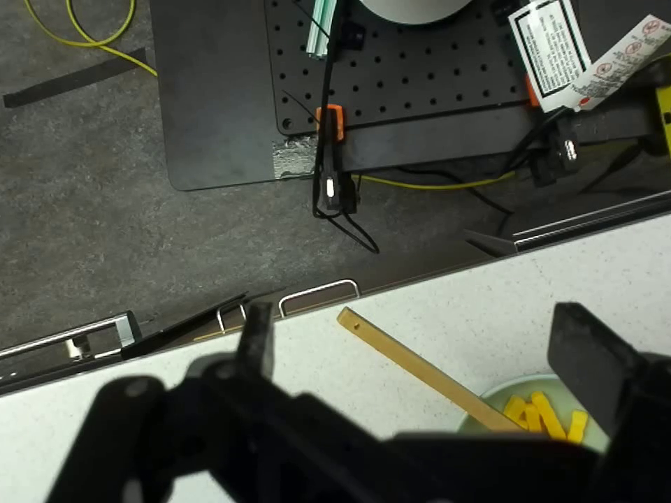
1. Which is farther out, the spot at (87, 201) or the spot at (313, 40)?
[1] the spot at (313, 40)
[2] the spot at (87, 201)
2
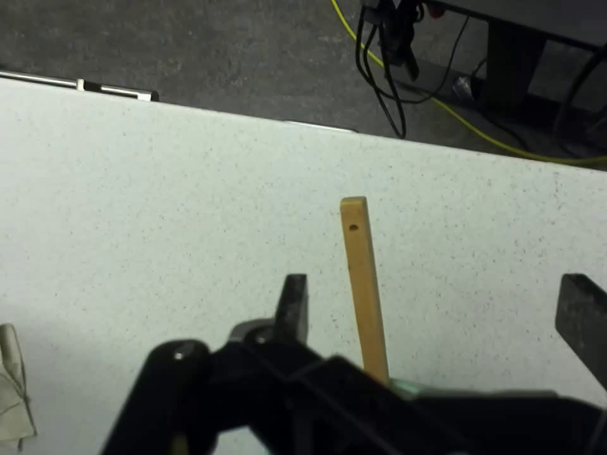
2. Which is farther out, the spot at (221, 31) or the spot at (34, 127)?
[1] the spot at (34, 127)
[2] the spot at (221, 31)
2
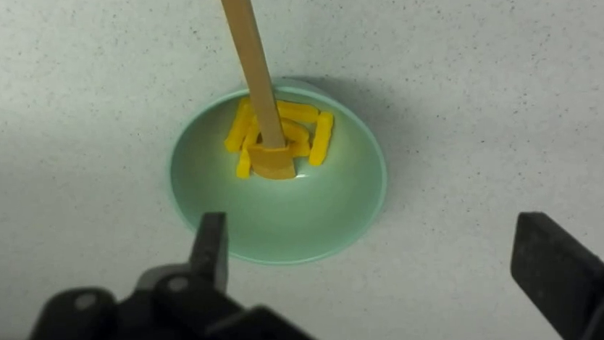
3. Which is farther out, the spot at (269, 54) or the spot at (109, 301)?
[1] the spot at (109, 301)
[2] the spot at (269, 54)
2
